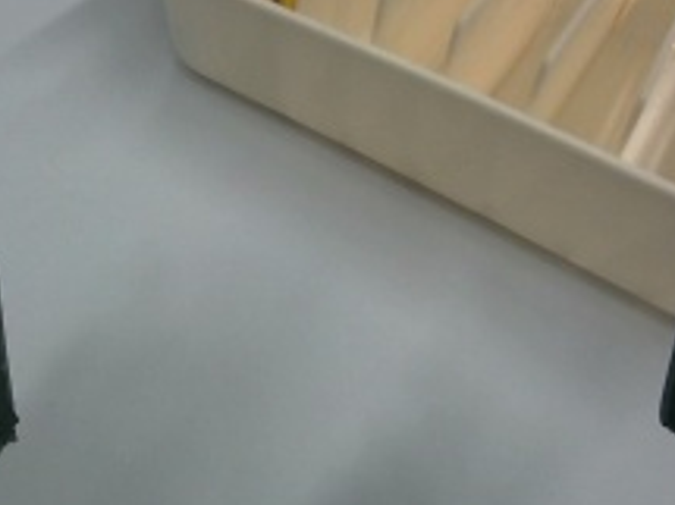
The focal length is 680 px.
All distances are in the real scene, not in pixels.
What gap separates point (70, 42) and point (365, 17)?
0.384 feet

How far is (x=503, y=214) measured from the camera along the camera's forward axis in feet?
0.686

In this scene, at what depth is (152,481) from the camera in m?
0.164

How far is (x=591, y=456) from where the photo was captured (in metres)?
0.182

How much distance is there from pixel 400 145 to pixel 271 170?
45 millimetres

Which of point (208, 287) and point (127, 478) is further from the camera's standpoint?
point (208, 287)

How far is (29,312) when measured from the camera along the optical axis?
0.187 m

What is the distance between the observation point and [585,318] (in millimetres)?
207

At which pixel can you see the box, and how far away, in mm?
(441, 130), 195 mm

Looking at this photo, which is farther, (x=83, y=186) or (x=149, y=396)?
(x=83, y=186)

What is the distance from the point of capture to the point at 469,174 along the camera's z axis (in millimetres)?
203

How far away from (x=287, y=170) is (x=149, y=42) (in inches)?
3.35

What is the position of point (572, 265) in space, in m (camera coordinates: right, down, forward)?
(0.072, 0.004, 0.217)

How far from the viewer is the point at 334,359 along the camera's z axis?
0.622ft

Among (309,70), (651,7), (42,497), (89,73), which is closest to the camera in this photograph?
(42,497)

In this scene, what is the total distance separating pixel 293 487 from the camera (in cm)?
16.7

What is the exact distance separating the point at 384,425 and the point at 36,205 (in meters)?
0.128

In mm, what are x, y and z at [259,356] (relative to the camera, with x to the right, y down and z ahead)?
(-22, 29, 187)
